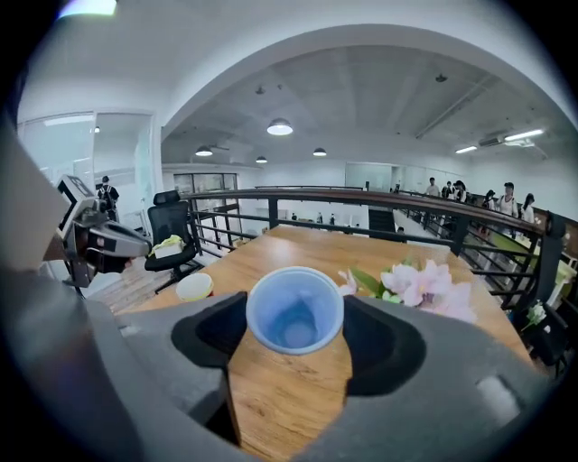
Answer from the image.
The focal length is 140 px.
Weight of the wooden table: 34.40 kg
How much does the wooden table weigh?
34.40 kg
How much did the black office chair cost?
I can't tell from the photo.
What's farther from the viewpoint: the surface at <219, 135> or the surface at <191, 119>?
the surface at <219, 135>
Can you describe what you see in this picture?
A gripper is over a wooden table with pink flowers on it, beside a dark railing in a large white indoor space with people in the background.
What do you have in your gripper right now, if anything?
I'm holding a translucent blue cup between my gripper's fingers.
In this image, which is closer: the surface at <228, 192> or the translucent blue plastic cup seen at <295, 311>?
the translucent blue plastic cup seen at <295, 311>
